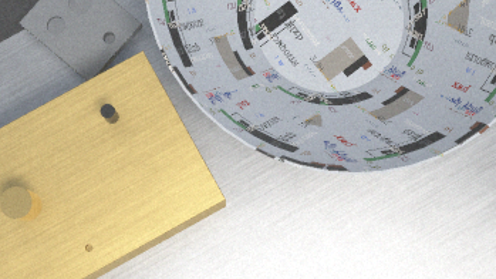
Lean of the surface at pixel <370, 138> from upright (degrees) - 30 deg
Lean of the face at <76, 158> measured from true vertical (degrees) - 90 deg
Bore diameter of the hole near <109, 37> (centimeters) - 0.9 cm
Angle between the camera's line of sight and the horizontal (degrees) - 82 deg
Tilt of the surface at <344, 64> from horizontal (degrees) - 0 deg
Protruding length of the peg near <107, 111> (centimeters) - 2.2 cm
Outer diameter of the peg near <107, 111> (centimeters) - 0.9 cm
